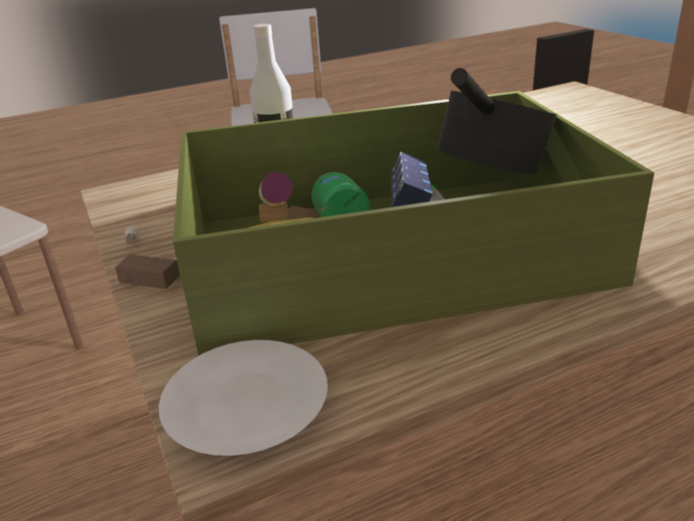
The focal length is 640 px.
(1) Camera distance of the bulb @ (131, 234), in cm?
Solution: About 109.2 centimeters
(2) Compared with pixel (364, 181), is the plate @ (243, 397) closer to the camera? (Y/N)
Solution: Y
(3) how far is it the bulb @ (131, 234) to the block @ (272, 213)
Report lengths in cm.
Solution: About 24.8 centimeters
